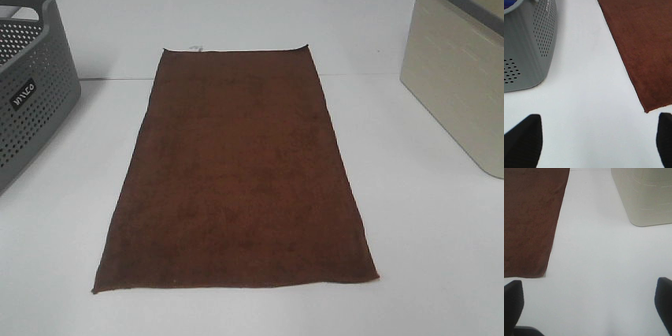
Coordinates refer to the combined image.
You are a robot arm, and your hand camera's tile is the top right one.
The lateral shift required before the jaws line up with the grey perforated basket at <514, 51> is 14.1 cm left.
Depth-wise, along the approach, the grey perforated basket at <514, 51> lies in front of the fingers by 25.5 cm.
